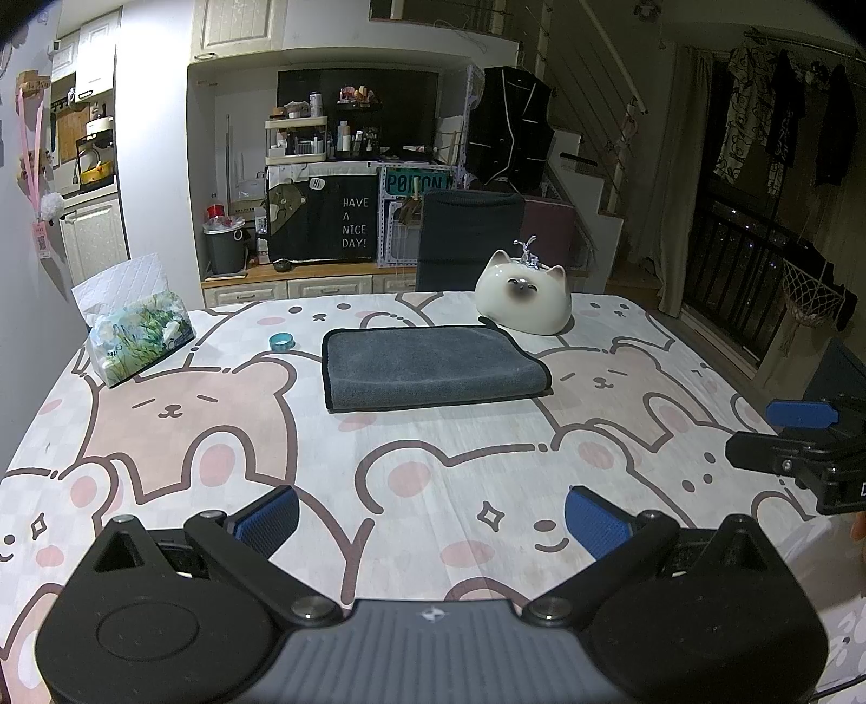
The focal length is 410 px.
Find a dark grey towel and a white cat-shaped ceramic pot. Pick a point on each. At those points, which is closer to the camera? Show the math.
Dark grey towel: at (386, 367), depth ≈ 53.6 cm
White cat-shaped ceramic pot: at (521, 297), depth ≈ 64.5 cm
Comparison: 53.6 < 64.5
Answer: dark grey towel
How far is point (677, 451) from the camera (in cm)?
47.1
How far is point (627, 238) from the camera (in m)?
2.778
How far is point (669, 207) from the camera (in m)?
2.491
